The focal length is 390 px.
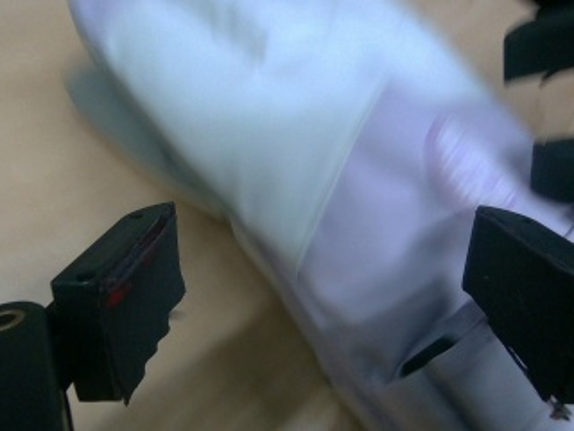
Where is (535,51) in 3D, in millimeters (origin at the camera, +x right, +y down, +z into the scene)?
(97, -64, 151)

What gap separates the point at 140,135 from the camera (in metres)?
0.169

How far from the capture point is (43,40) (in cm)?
17.9

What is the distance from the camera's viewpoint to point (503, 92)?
244 millimetres

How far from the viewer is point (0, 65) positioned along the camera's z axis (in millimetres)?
168

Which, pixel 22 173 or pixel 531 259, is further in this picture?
pixel 22 173

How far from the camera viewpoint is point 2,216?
0.140 metres

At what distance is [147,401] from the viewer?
12.5 centimetres

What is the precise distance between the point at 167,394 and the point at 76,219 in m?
0.072

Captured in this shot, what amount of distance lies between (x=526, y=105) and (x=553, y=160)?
173mm

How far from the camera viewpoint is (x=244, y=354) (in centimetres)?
13.9

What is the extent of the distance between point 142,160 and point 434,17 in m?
0.226

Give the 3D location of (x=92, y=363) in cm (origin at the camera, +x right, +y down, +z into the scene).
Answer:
(-3.2, 2.4, 6.4)

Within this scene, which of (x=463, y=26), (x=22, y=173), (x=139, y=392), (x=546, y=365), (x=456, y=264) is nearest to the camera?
(x=546, y=365)

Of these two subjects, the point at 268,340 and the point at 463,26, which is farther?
the point at 463,26

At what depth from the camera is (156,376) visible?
0.424ft

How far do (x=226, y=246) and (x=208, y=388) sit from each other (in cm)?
5.2

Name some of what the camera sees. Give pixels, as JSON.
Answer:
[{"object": "glove", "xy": [311, 135]}]
